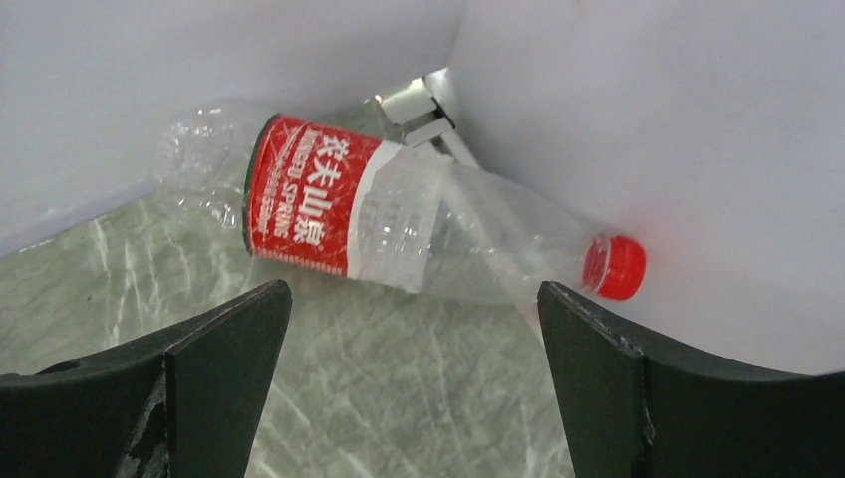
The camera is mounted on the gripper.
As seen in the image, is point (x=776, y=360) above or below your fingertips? below
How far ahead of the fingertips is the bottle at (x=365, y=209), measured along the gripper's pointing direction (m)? 0.046 metres
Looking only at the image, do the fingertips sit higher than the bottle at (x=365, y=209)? no
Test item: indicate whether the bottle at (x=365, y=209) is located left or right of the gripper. left
